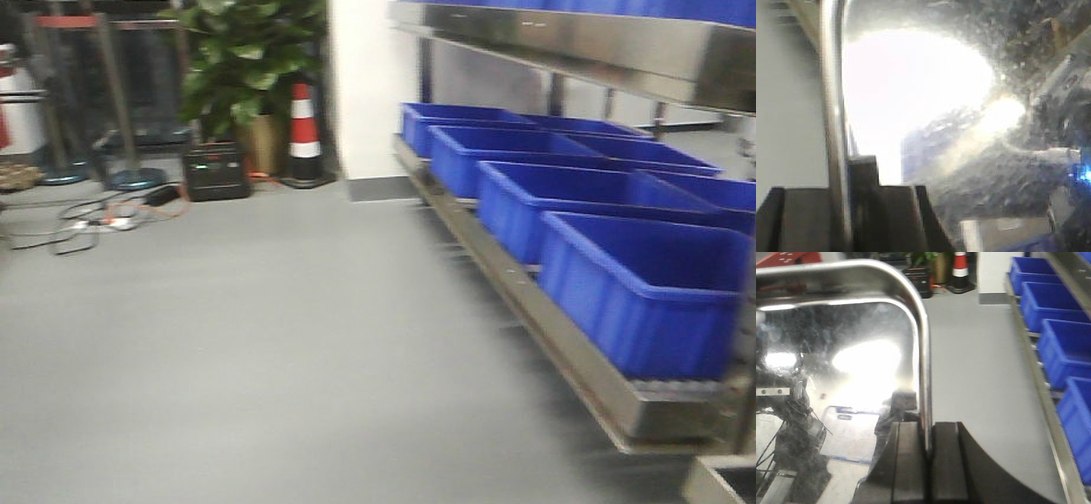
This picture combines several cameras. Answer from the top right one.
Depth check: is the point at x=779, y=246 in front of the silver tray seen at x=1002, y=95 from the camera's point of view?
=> Yes.
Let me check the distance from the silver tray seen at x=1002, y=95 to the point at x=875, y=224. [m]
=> 0.116 m.
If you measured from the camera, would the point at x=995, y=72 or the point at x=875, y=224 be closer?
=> The point at x=875, y=224.
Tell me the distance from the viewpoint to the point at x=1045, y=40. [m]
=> 0.225 m.
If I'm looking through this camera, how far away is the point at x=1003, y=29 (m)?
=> 0.219 m.
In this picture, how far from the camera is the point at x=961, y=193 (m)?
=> 0.210 m.
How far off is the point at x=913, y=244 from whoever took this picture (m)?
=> 0.109 m.
